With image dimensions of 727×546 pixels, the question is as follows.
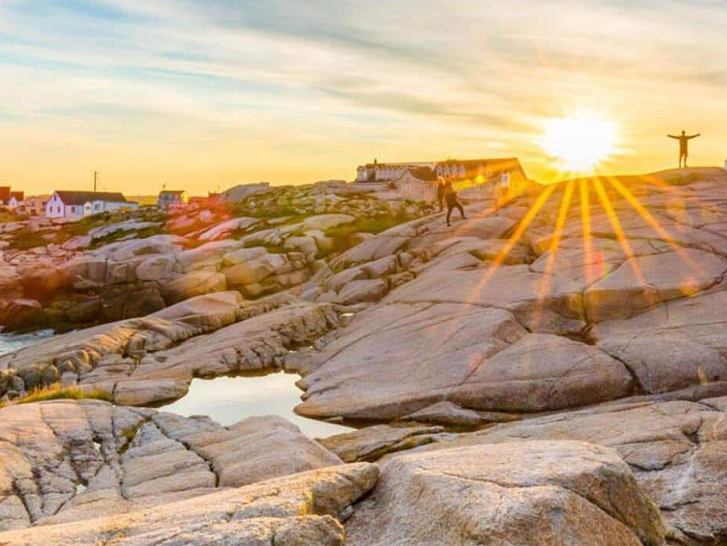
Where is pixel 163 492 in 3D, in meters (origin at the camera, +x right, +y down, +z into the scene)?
(-2.86, 3.17, 11.81)

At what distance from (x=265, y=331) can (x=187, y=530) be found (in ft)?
66.4

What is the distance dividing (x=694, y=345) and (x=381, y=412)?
7590 mm

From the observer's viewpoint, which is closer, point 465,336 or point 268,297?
point 465,336

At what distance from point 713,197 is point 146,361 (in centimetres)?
2366

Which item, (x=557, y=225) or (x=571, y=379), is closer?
(x=571, y=379)

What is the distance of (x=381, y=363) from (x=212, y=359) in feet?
21.5

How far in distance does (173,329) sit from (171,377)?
649 centimetres

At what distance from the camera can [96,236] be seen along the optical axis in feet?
246

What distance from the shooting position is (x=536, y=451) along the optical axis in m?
9.11

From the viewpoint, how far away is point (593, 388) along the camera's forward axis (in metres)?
17.4

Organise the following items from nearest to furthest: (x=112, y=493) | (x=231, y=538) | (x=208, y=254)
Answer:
(x=231, y=538) → (x=112, y=493) → (x=208, y=254)

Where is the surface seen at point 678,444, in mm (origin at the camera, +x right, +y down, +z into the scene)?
(5310, 2892, 12894)

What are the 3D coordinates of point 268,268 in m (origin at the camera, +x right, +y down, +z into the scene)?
(-5.38, -0.26, 46.32)

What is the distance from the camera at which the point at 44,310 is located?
1797 inches

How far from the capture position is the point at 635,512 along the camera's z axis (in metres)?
8.15

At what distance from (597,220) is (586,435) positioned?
750 inches

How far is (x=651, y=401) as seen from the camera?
1643 centimetres

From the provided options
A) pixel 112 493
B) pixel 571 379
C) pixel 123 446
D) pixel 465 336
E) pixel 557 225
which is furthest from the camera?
pixel 557 225

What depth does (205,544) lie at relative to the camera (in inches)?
291

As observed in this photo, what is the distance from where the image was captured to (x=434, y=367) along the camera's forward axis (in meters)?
20.1

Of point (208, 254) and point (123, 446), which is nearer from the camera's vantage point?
point (123, 446)

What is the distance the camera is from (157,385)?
22634 mm
